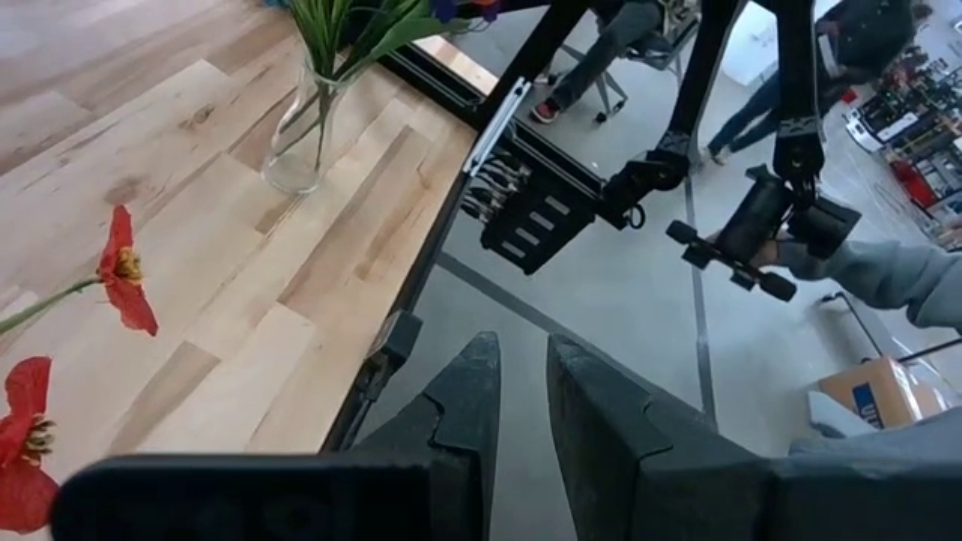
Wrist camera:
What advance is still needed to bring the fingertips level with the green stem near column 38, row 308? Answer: 8.3 in.
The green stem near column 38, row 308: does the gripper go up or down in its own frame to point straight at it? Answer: Down.
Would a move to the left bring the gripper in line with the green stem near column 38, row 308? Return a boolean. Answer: True
